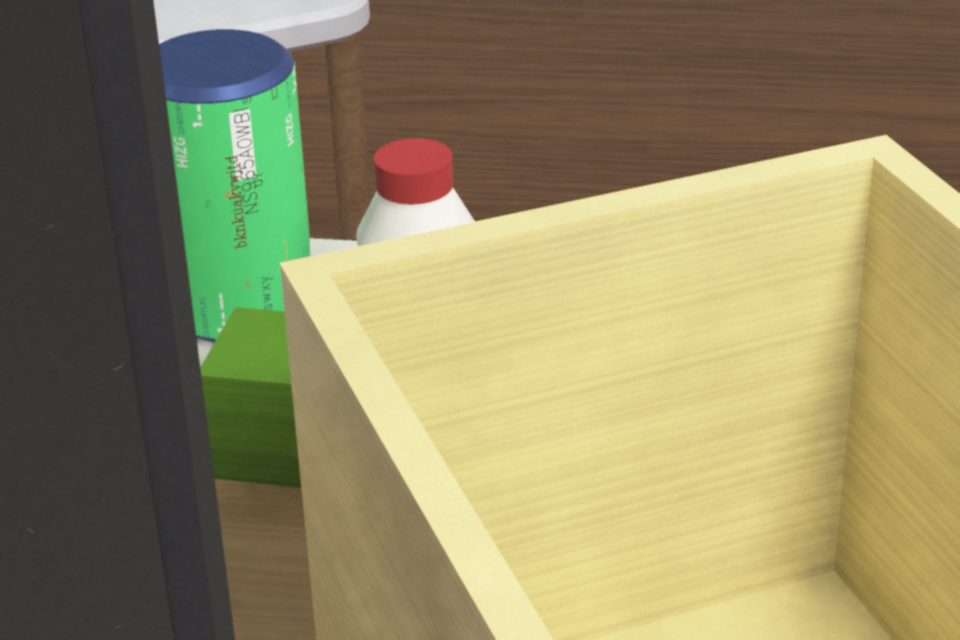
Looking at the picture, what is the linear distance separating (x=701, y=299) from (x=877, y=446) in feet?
0.28

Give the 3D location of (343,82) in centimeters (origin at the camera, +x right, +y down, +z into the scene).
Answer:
(-11.2, -19.4, 156.4)

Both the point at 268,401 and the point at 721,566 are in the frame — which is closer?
the point at 721,566

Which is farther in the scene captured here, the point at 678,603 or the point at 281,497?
the point at 281,497

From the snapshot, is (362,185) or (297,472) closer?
(297,472)

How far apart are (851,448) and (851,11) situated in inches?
81.11

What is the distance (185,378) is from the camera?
344 millimetres

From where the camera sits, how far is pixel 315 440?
21.96 inches

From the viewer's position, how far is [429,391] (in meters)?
0.58

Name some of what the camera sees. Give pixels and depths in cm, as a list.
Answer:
- can [235, 168]: 78.1 cm

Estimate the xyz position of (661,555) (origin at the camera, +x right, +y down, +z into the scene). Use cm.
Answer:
(6.2, 8.0, 65.1)

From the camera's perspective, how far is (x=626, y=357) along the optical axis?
60.1cm

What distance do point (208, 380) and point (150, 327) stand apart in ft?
1.27

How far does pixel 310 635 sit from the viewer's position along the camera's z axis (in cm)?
66.9

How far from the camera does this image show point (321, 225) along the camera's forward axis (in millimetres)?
2162

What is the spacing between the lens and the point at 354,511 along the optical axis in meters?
0.53

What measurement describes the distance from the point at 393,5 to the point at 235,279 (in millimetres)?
1922

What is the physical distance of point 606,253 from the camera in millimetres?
578
